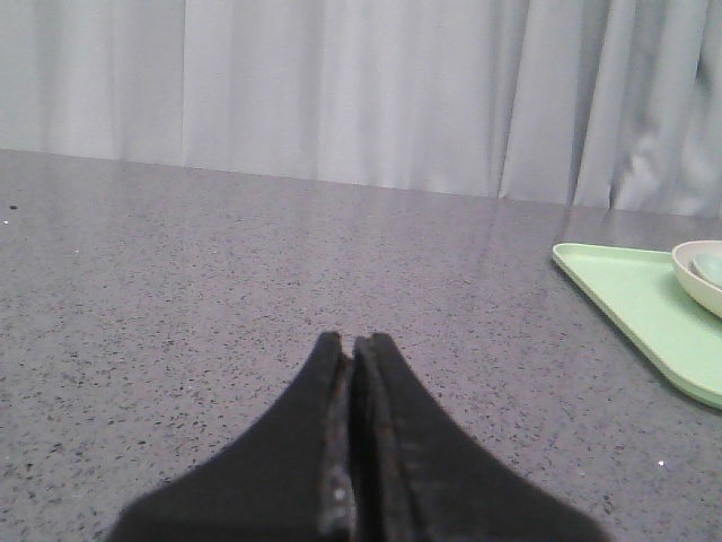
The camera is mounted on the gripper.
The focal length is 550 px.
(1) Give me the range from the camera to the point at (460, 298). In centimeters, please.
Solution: Roughly 42.8 centimeters from the viewpoint.
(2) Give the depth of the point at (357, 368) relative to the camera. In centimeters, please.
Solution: 11.1 centimeters or so.
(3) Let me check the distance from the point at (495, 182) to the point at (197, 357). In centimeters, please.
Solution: That's roughly 56.5 centimeters.
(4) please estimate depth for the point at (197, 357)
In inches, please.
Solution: The depth is 12.3 inches.
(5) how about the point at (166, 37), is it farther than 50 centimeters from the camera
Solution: Yep
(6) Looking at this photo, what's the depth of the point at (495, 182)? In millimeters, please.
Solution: The camera is 779 millimeters from the point at (495, 182).
